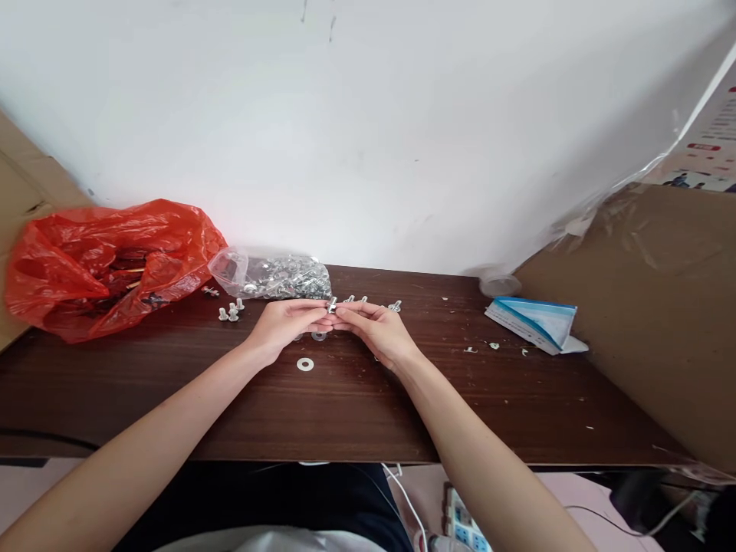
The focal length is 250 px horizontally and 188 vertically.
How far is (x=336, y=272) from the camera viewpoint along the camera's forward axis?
0.494 m

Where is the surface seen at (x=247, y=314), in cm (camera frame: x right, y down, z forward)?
(-18.1, 7.7, 33.9)

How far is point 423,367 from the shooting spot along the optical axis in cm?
27.9

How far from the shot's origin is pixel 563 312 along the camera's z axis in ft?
1.487

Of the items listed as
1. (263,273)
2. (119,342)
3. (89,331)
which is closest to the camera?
(89,331)

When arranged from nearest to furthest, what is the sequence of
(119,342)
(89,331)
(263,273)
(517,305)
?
(89,331) → (119,342) → (263,273) → (517,305)

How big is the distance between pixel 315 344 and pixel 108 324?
26.2 centimetres

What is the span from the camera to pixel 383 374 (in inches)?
12.80

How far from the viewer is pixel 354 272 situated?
0.514m

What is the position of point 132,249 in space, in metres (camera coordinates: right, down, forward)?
(-0.436, -0.068, 0.376)

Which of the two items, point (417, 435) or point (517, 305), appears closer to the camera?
point (417, 435)

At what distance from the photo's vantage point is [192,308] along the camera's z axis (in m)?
0.320

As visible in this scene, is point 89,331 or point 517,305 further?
point 517,305

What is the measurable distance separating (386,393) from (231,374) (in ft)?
0.609

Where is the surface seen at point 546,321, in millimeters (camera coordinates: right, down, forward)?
(270, 96, 466)

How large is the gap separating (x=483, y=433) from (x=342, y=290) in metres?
0.294

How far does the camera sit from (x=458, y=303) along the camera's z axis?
520 mm

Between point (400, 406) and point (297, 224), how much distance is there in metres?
0.453

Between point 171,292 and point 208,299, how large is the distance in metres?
0.059

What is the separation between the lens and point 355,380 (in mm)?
304

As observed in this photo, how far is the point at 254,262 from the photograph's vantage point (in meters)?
0.418

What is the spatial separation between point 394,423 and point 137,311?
349 mm
